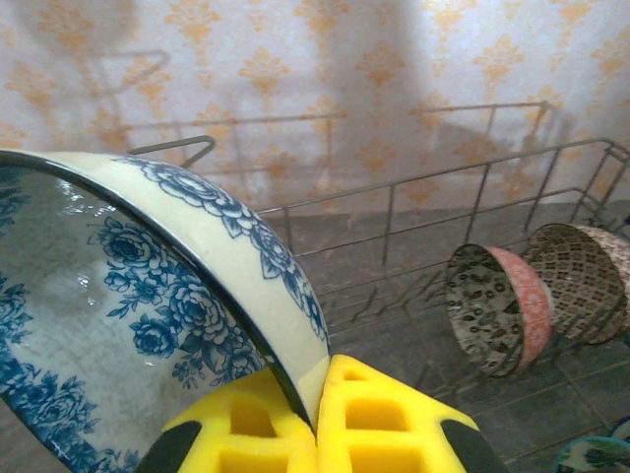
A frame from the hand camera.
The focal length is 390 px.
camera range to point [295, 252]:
55 cm
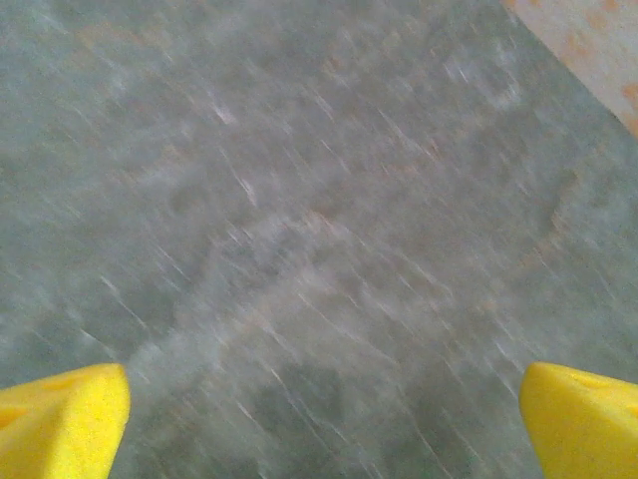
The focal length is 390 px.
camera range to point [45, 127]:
16 cm
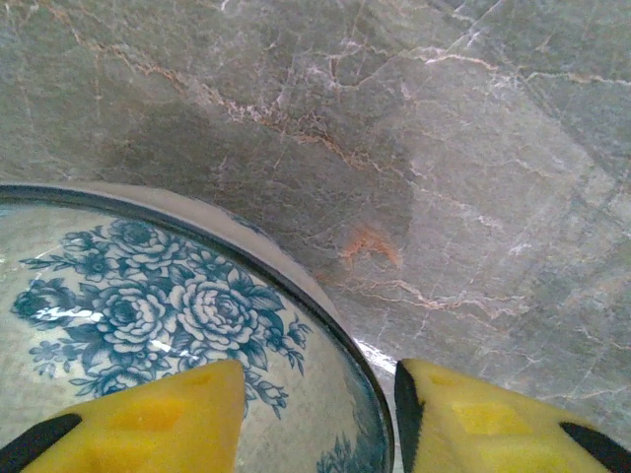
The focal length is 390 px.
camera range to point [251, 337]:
11 cm
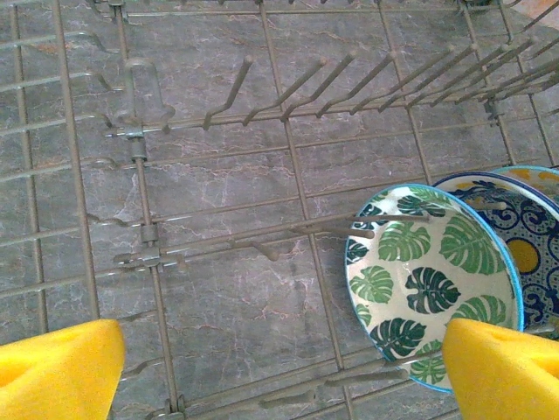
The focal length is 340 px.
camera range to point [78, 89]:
27 cm
